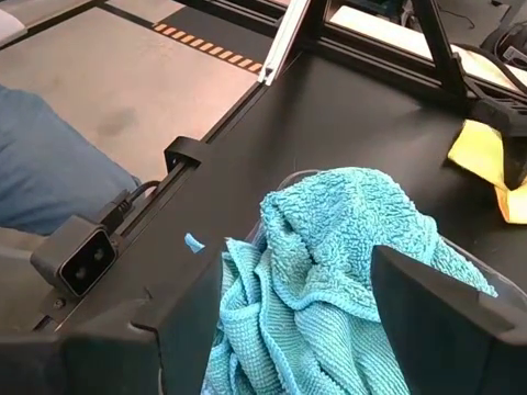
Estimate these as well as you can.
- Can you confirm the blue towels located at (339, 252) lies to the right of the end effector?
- yes
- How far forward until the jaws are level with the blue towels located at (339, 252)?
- 60 mm
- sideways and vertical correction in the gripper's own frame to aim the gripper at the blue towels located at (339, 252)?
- right by 26 mm / down by 30 mm
